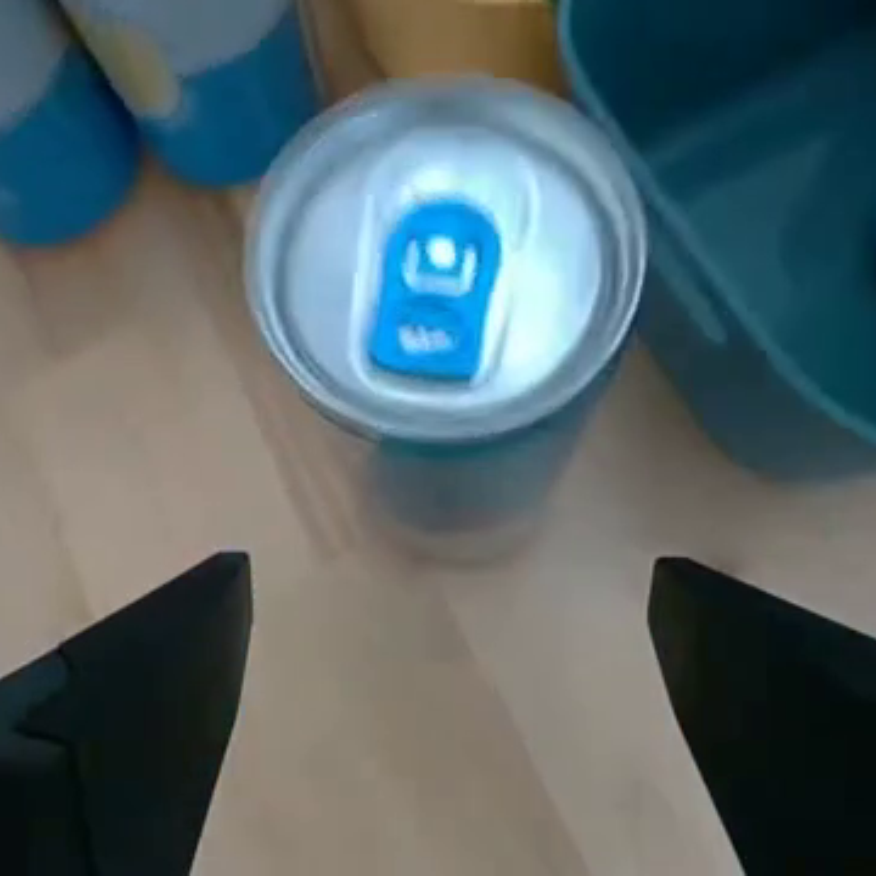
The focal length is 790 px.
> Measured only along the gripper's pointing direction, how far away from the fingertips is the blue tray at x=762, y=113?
17.4 cm
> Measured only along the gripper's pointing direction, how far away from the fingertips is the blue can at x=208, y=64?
13.7 cm
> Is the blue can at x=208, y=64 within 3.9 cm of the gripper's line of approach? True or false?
False
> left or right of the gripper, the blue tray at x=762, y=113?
Right
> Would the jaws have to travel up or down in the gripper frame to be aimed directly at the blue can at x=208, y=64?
Up
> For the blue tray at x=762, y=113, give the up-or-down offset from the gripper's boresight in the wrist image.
6.7 cm up
